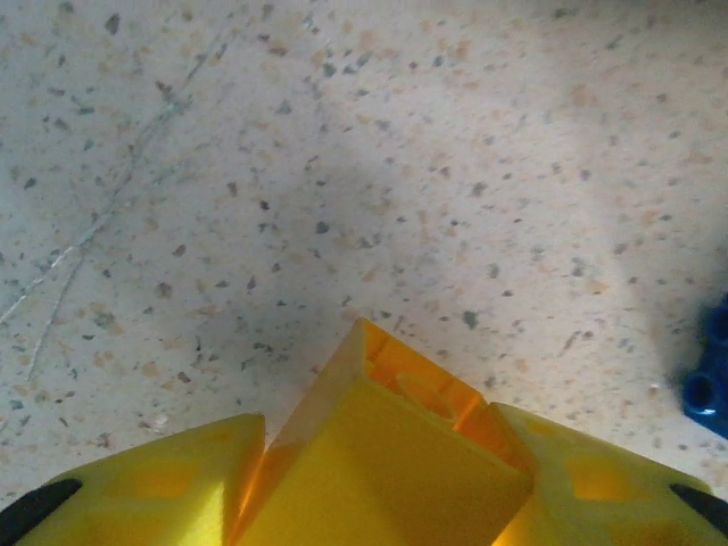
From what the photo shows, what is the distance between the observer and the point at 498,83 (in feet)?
0.305

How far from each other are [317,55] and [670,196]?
3.30 inches

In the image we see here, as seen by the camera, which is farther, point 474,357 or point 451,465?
point 474,357

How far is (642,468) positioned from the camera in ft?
0.218

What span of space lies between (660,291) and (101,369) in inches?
5.00

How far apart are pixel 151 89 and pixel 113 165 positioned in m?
0.017

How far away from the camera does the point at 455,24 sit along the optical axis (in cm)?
9.1

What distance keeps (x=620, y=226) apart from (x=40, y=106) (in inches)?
4.93

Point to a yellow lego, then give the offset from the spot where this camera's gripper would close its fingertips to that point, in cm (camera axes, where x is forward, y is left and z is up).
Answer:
(387, 466), offset (-2.3, -0.2, 0.4)

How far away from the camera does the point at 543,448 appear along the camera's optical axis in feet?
0.237

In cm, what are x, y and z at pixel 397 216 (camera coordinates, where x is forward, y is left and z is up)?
(9.5, -0.7, 1.2)

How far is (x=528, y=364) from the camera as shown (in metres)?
0.102

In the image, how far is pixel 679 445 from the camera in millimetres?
108

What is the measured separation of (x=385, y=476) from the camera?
70mm

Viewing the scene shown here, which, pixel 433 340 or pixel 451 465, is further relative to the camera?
pixel 433 340

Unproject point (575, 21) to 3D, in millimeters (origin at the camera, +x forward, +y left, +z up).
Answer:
(92, -45, 53)

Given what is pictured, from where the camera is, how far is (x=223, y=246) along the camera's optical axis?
0.307 ft

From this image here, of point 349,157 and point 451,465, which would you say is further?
point 349,157
